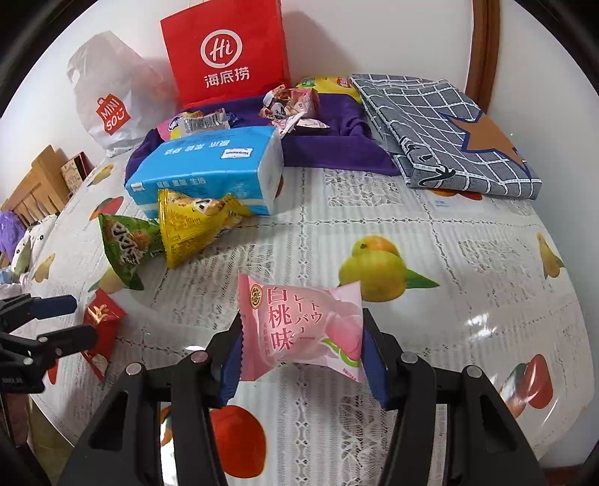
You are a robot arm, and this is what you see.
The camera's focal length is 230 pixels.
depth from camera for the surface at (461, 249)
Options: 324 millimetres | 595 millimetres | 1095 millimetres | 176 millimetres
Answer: 176 millimetres
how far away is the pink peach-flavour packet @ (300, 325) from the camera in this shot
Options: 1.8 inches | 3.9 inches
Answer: 3.9 inches
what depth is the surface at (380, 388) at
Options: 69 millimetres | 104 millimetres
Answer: 69 millimetres
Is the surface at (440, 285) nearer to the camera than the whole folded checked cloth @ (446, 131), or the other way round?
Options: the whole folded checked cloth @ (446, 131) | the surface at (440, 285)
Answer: the surface at (440, 285)
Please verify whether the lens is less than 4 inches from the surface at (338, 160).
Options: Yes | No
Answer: No
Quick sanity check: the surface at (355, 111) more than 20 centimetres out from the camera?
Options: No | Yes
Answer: Yes
